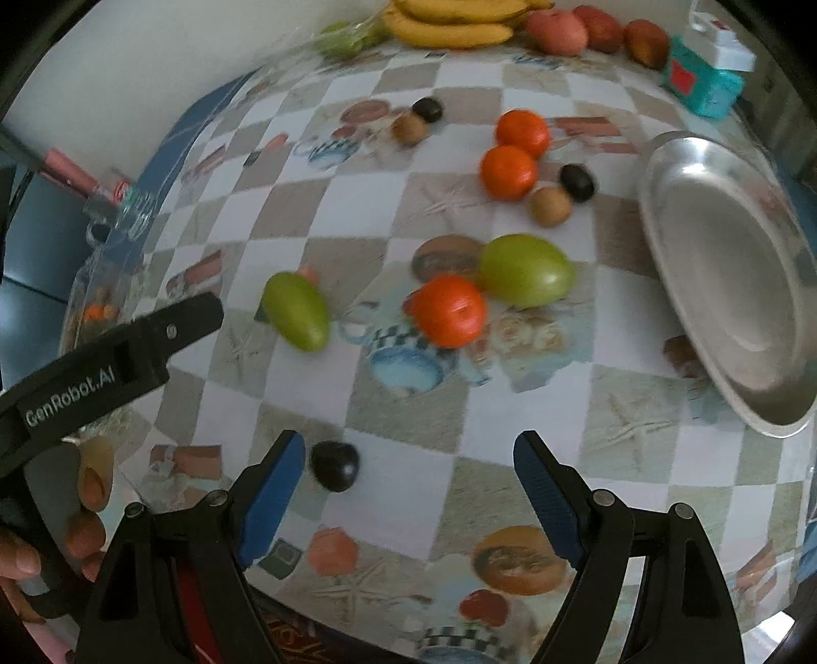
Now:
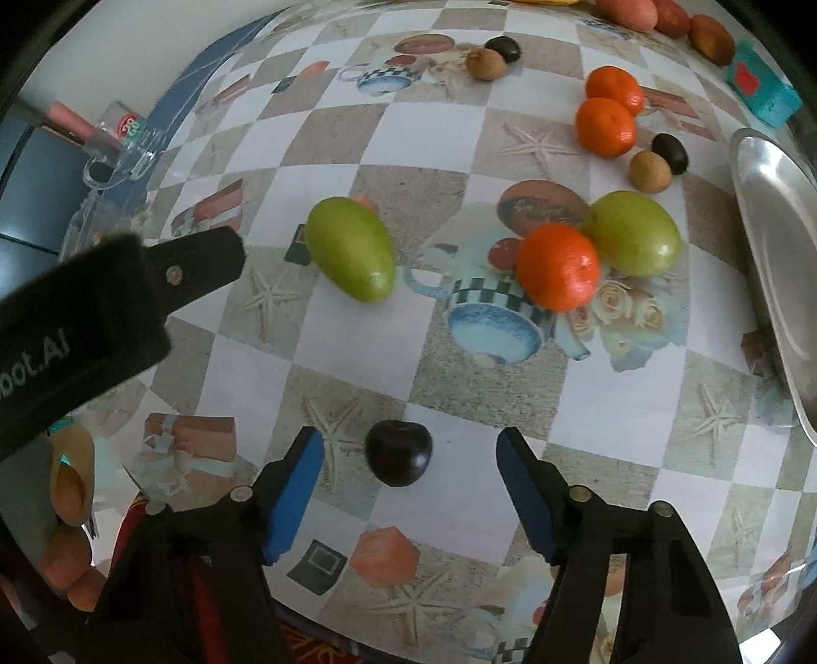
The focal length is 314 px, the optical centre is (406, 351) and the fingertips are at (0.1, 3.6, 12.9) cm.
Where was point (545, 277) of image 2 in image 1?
[434, 323]
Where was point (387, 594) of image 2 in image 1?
[332, 581]
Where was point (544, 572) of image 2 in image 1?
[465, 568]
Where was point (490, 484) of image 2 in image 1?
[411, 491]
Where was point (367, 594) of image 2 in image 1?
[317, 581]
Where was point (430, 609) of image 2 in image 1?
[367, 594]
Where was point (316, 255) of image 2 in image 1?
[271, 317]
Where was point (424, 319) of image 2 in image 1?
[352, 362]
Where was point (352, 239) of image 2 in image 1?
[294, 306]
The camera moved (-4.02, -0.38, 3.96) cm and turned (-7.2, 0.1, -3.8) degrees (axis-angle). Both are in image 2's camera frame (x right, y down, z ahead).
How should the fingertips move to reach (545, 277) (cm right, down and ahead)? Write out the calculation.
Match in image 1: (434, 323)
Lens distortion: too large to triangulate
Estimated depth ≈ 11.1 cm
Right of the camera ≈ 5.4 cm
Down from the camera ≈ -2.9 cm
From the fingertips = (right, down, depth) − fingertips = (5.4, -2.9, 11.1) − (0.1, 3.6, 12.9) = (5.3, -6.5, -1.8) cm
Between the fingers? no
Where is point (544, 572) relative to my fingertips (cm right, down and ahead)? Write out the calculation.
Match in image 1: (465, 568)
Lens distortion: too large to triangulate
Estimated depth ≈ 11.3 cm
Right of the camera ≈ 6.6 cm
Down from the camera ≈ 10.7 cm
From the fingertips = (right, down, depth) − fingertips = (6.6, 10.7, 11.3) − (0.1, 3.6, 12.9) = (6.5, 7.1, -1.6) cm
Between the fingers? no
